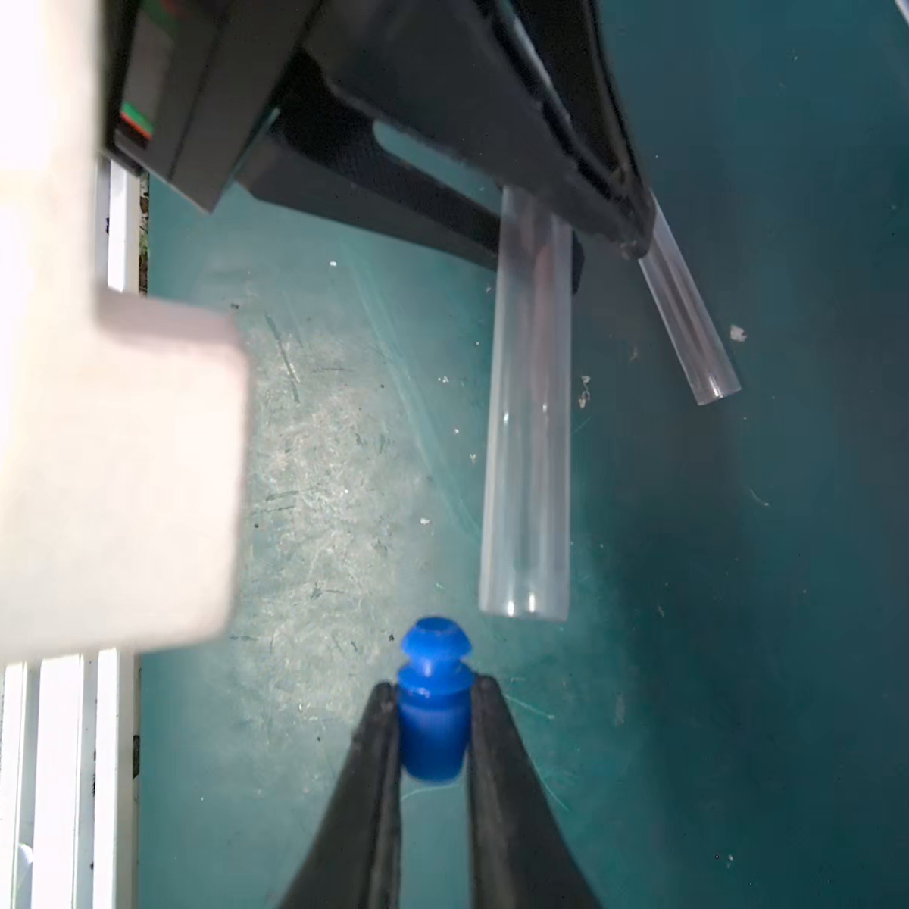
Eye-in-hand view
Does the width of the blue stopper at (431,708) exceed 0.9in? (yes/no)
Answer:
no
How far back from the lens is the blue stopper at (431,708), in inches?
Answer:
3
